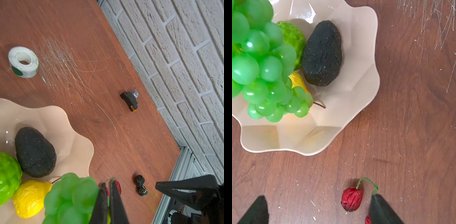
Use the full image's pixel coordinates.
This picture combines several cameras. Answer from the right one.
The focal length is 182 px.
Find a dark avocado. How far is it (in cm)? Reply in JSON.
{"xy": [322, 54], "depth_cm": 24.9}
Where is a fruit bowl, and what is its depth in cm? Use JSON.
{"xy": [308, 136], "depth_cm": 25.6}
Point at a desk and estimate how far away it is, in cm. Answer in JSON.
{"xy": [434, 125], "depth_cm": 24.6}
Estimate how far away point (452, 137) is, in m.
0.237
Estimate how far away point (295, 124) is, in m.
0.281
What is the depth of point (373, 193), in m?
0.225
